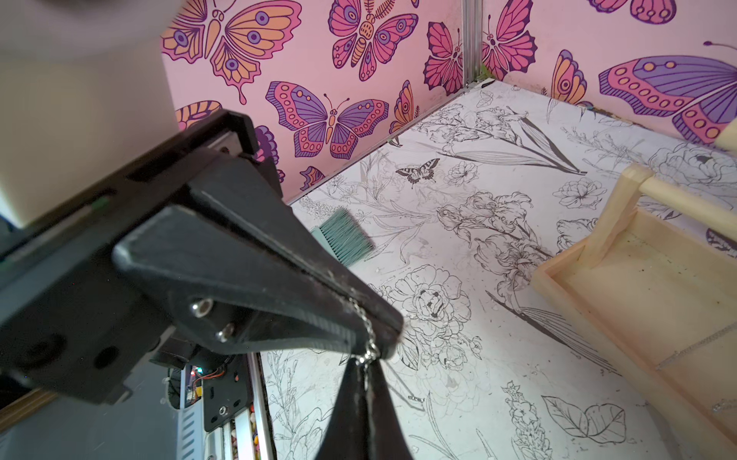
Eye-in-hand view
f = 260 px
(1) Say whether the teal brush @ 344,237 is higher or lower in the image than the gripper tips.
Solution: higher
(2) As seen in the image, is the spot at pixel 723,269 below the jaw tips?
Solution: no
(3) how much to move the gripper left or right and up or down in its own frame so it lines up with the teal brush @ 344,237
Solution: 3.4 cm to the left, 14.3 cm down
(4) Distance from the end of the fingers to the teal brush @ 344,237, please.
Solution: 38.4 cm
